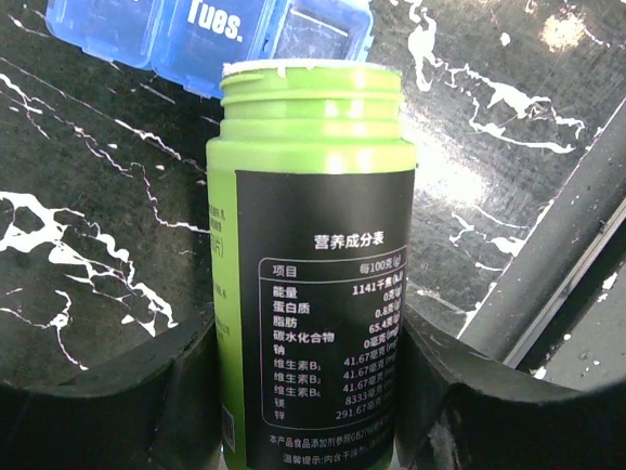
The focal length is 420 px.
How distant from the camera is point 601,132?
16.1 cm

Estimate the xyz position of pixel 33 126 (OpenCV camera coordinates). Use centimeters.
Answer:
(-9.4, -3.7, 14.2)

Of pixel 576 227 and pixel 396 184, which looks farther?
pixel 576 227

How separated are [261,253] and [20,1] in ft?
0.39

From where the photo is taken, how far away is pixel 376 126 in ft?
0.28

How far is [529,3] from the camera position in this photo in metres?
0.15

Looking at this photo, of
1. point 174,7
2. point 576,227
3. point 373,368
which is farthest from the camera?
point 576,227

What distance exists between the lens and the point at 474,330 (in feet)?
0.63

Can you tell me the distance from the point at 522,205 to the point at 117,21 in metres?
0.15

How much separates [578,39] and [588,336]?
122 millimetres

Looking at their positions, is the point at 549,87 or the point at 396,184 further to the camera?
the point at 549,87

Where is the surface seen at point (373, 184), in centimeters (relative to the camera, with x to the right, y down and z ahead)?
(1.2, -1.0, 8.5)

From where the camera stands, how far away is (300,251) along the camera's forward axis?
8.4cm

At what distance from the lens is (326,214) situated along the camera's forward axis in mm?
83

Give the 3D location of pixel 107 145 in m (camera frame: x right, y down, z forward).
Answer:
(-0.071, -0.031, 0.146)

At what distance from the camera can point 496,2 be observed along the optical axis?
14.5cm

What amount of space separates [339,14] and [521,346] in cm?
16.2

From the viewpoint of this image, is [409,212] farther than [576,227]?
No

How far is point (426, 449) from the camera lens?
89mm

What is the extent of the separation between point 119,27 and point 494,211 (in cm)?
14.2

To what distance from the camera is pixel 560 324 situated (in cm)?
18.6

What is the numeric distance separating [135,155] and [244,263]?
3.24 inches

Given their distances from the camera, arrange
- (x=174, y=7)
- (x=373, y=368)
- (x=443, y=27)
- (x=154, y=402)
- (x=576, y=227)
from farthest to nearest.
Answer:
(x=576, y=227)
(x=443, y=27)
(x=174, y=7)
(x=373, y=368)
(x=154, y=402)
